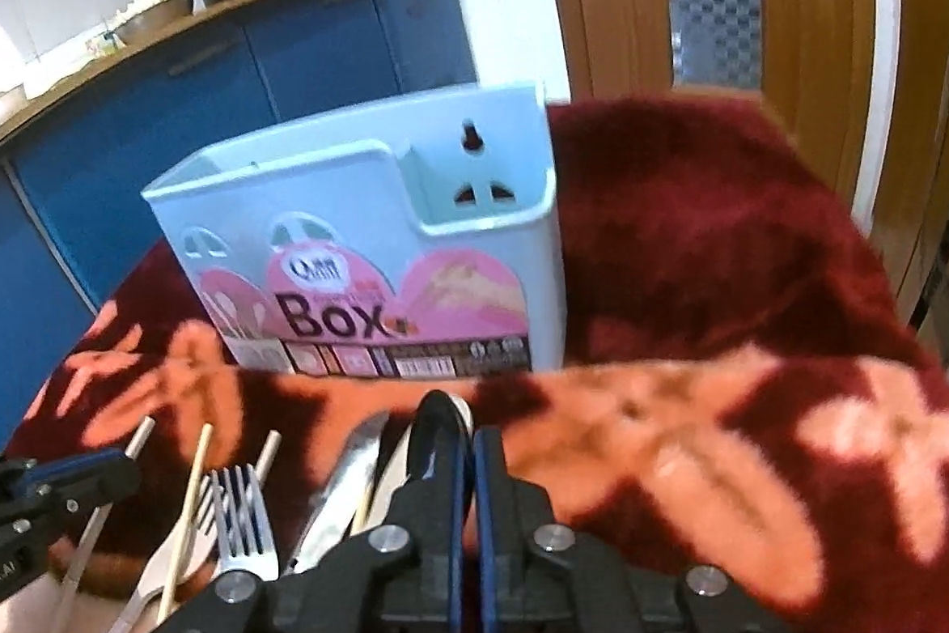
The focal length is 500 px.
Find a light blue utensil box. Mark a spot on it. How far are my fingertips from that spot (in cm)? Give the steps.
Where the fingertips would meet: pixel (468, 452), depth ≈ 12.9 cm
Light blue utensil box: pixel (387, 238), depth ≈ 18.2 cm
Forward = object depth - fingertip depth = 18.2 - 12.9 = 5.3 cm
Right of the fingertips ≈ -2.9 cm
Down from the fingertips ≈ -6.5 cm
Distance = √(forward² + right² + down²) = √(5.3² + (-2.9)² + (-6.5)²) = 8.9 cm
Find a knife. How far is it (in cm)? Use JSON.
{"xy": [338, 501], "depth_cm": 17.8}
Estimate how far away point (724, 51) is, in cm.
103.1
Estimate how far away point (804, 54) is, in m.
0.91
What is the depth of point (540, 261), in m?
0.18
